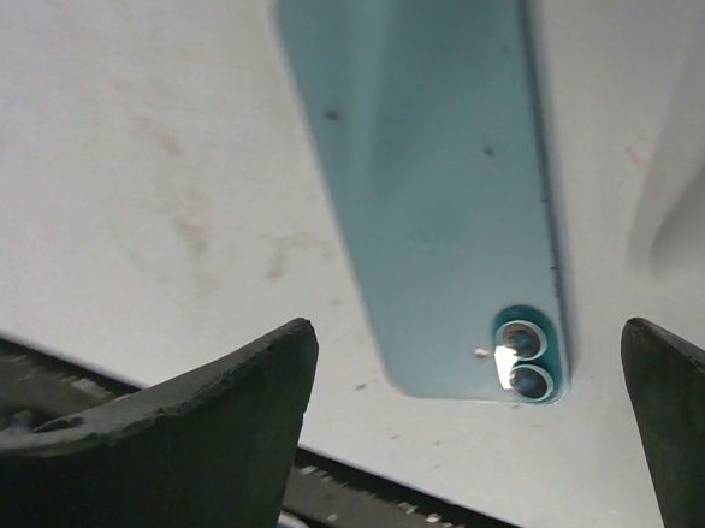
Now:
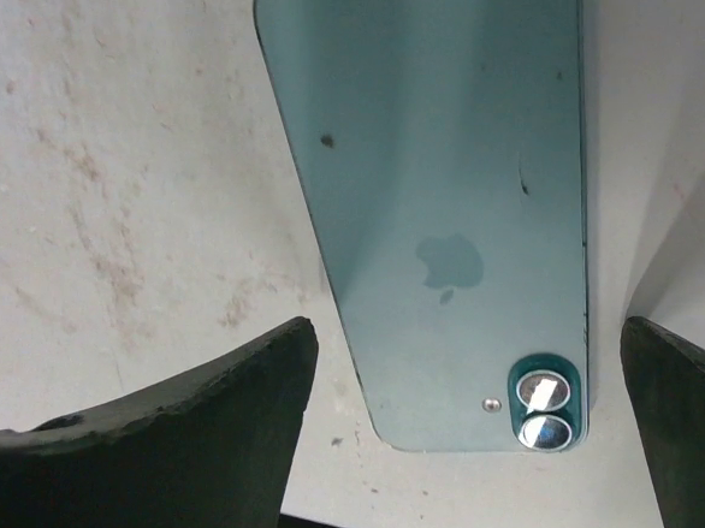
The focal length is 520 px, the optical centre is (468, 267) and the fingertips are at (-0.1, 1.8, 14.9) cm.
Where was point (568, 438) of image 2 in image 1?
[548, 389]
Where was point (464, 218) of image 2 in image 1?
[442, 179]
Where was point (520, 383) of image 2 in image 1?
[501, 332]
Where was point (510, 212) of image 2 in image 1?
[479, 173]
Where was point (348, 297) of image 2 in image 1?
[358, 253]
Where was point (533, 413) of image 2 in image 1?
[515, 362]
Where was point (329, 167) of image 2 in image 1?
[333, 138]
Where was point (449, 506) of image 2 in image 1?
[457, 456]
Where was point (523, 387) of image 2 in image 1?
[504, 337]
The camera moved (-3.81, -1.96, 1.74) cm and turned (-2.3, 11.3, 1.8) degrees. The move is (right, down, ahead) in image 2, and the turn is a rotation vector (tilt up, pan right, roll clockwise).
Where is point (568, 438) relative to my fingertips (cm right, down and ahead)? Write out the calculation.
Match in image 1: (548, 389)
Lens distortion: small
Without the rotation = (548, 389) rotated by (2.3, -11.3, -1.8) degrees = (448, 365)
Parallax in x = 448 - 568 = -120 px
Pixels from centre = 448 - 468 = -20 px
Depth = (focal length · move right - pixels from centre · move ahead) / parallax = (520 · (-3.81) - (-20) · 1.74) / (-120) = (-1981.2 - (-34.8)) / (-120) = -1946.4 / (-120) = 16.2 cm
Right of the camera = (x - centre x) · depth / focal length = (568 - 468) · 16.2 / 520 = 3.1 cm
Down from the camera = (y - centre y) · depth / focal length = (438 - 267) · 16.2 / 520 = 5.3 cm
From the fingertips = (right, down, depth) - fingertips = (3.1, 5.3, 16.2) - (-0.1, 1.8, 14.9) = (3.2, 3.5, 1.3) cm
Would closing now pinch that exact spot? no
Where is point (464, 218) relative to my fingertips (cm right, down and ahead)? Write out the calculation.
Match in image 1: (442, 179)
Lens distortion: small
Without the rotation = (442, 179) rotated by (2.3, -11.3, -1.8) degrees = (333, 157)
Parallax in x = 333 - 464 = -131 px
Pixels from centre = 333 - 468 = -135 px
Depth = (focal length · move right - pixels from centre · move ahead) / parallax = (520 · (-3.81) - (-135) · 1.74) / (-131) = (-1981.2 - (-234.9)) / (-131) = -1746.3 / (-131) = 13.3 cm
Right of the camera = (x - centre x) · depth / focal length = (464 - 468) · 13.3 / 520 = -0.1 cm
Down from the camera = (y - centre y) · depth / focal length = (218 - 267) · 13.3 / 520 = -1.3 cm
From the fingertips = (right, down, depth) - fingertips = (-0.1, -1.3, 13.3) - (-0.1, 1.8, 14.9) = (0.0, -3.1, -1.6) cm
Would closing now pinch that exact spot? no
